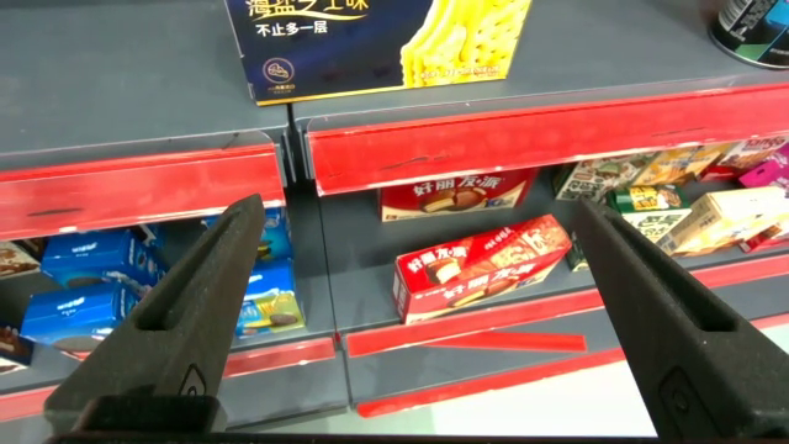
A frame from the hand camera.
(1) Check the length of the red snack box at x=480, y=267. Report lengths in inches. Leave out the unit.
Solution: 10
